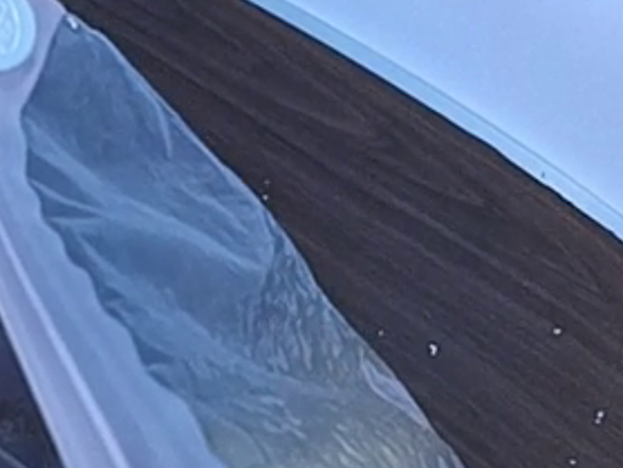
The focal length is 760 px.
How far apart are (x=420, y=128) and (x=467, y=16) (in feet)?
0.28

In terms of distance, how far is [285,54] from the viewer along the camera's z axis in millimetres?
537

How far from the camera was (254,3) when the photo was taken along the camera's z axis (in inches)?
22.17

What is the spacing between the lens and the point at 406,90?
1.772 feet

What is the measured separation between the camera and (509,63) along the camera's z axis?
1.652 ft

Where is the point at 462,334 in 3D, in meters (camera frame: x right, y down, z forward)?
(0.090, 0.058, 0.441)

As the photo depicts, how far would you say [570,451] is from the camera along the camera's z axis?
415 mm

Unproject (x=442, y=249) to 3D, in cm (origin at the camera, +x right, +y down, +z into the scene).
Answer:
(8.2, 0.9, 47.0)

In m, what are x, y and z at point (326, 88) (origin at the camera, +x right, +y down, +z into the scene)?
(0.011, -0.101, 0.526)

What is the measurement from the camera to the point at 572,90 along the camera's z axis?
19.15 inches

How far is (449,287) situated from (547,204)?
108 mm

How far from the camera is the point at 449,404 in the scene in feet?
1.36

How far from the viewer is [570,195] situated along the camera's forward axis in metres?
0.52

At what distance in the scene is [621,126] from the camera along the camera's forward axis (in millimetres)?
482
